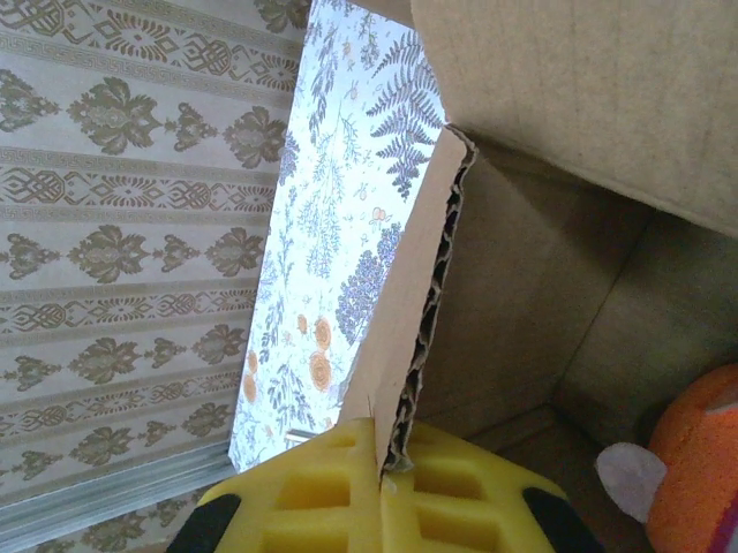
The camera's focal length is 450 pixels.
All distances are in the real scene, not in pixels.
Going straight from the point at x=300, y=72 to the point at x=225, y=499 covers 18.3 in.
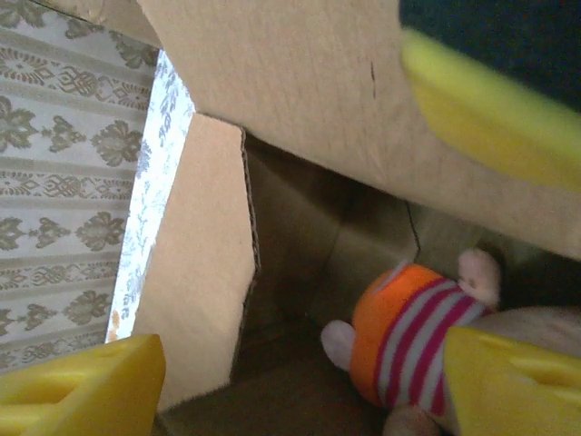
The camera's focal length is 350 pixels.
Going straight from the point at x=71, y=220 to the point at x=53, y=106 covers 6.4 in.
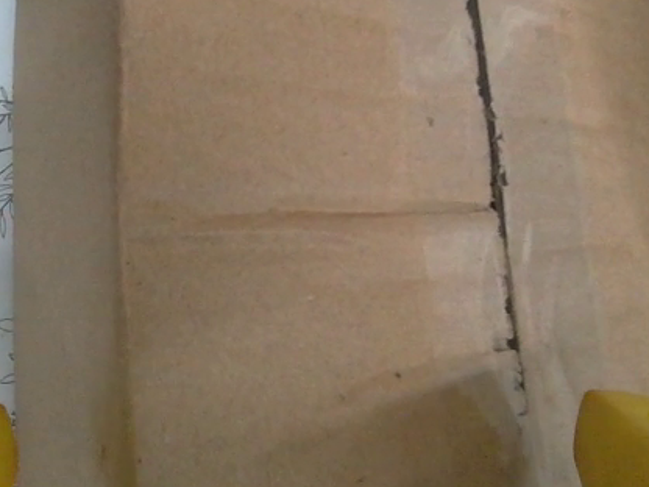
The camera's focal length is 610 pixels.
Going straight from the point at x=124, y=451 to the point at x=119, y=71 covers 2.0 in.
